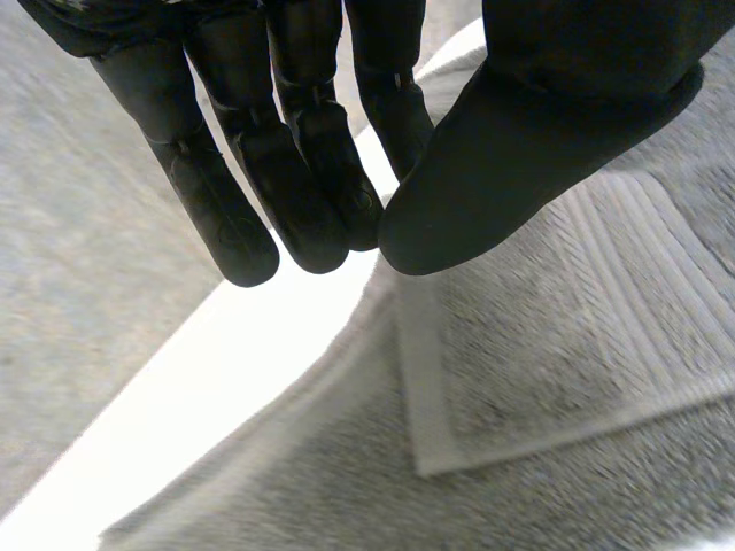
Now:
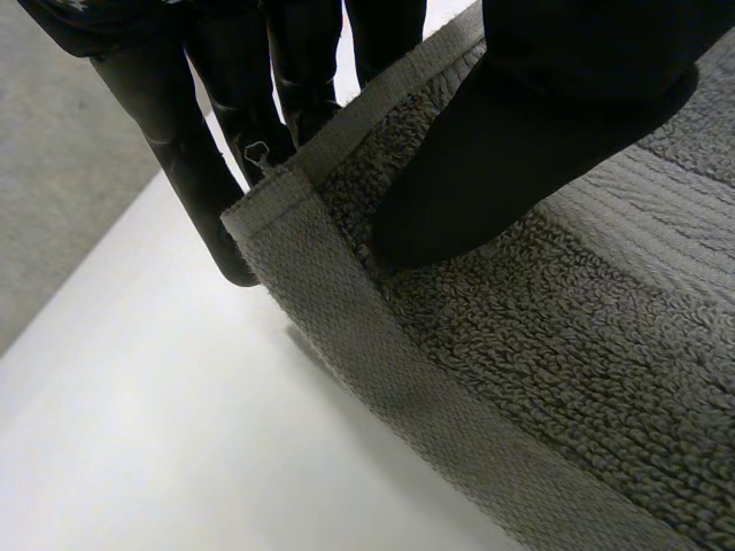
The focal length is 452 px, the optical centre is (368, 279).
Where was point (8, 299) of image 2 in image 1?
out of view
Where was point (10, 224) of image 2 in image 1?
out of view
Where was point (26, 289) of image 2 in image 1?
out of view
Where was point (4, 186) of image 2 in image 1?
out of view
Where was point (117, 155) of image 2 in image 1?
[42, 410]
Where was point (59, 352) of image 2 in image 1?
out of view
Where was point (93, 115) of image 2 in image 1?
[19, 369]
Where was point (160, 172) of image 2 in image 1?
[93, 424]
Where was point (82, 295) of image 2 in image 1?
out of view
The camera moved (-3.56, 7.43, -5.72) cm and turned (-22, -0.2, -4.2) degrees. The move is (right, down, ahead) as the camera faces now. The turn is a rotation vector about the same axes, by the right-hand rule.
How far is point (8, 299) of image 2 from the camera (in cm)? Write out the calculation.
Same point in image 1: out of view, so can't triangulate
Estimated depth ≈ 49.0 cm
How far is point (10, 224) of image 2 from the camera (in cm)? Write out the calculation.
Same point in image 1: out of view, so can't triangulate
Estimated depth ≈ 47.1 cm
